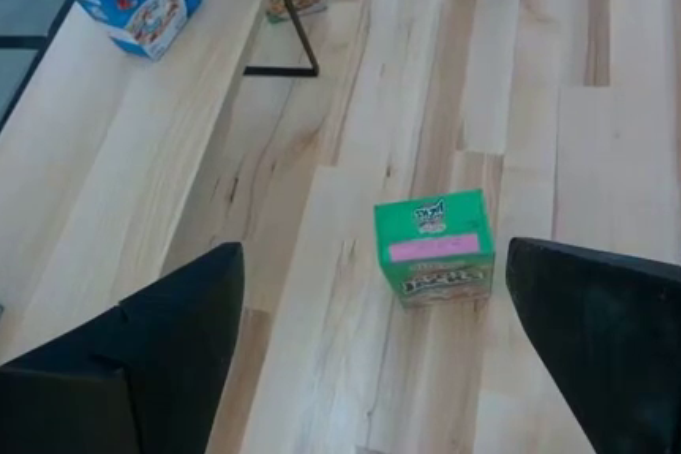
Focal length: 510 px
By how much should the gripper move forward to bring its tips level with the green cereal box @ (x=433, y=231)? ~19.5 centimetres
sideways move needed to align with the green cereal box @ (x=433, y=231)? 5.7 centimetres right
